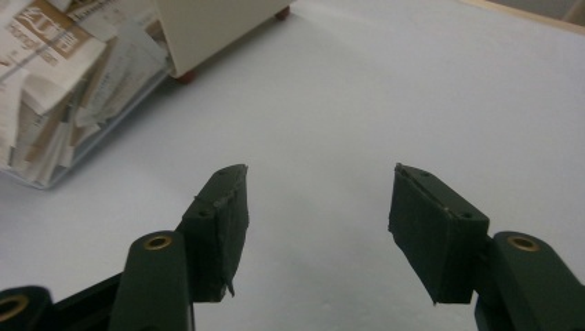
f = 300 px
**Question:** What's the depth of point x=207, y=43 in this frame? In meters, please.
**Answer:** 0.213 m

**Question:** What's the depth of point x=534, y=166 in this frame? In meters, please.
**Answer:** 0.192 m

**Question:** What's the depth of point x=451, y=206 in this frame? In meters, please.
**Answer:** 0.072 m

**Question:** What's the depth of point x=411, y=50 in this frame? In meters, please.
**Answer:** 0.266 m

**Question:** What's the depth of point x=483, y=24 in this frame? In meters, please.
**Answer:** 0.298 m

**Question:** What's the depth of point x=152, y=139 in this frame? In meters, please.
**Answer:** 0.195 m

